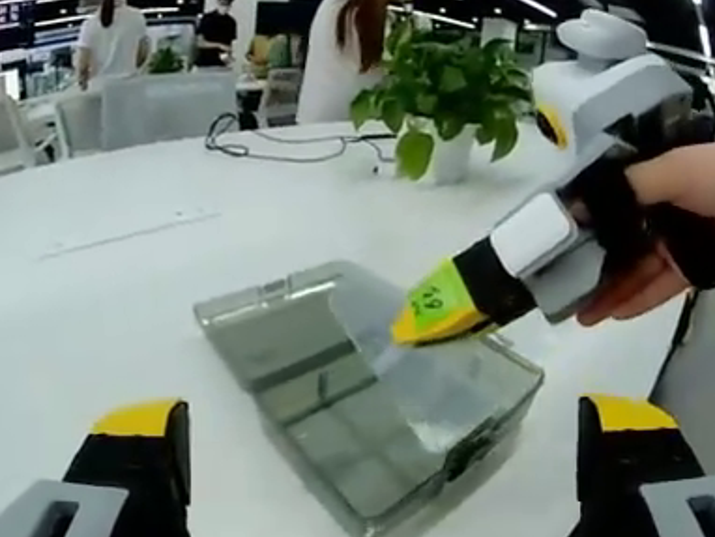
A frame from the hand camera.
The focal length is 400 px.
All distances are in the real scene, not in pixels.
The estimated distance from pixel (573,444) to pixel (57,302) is 49.8 cm.
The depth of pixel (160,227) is 50.8 cm.
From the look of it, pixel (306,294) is 35.4 cm from the camera.
